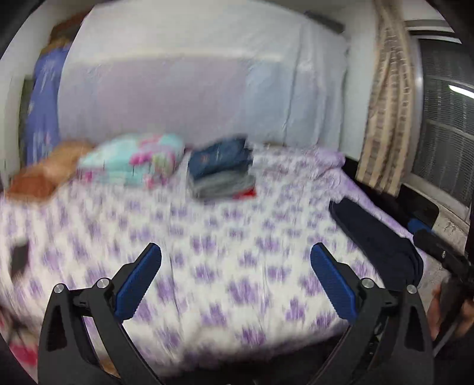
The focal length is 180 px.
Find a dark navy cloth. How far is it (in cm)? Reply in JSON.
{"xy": [229, 154], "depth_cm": 64.8}
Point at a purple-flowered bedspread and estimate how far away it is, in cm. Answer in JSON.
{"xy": [236, 288], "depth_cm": 32.5}
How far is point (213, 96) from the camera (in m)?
0.903
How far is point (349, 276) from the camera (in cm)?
7.0
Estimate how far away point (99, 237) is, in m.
0.350
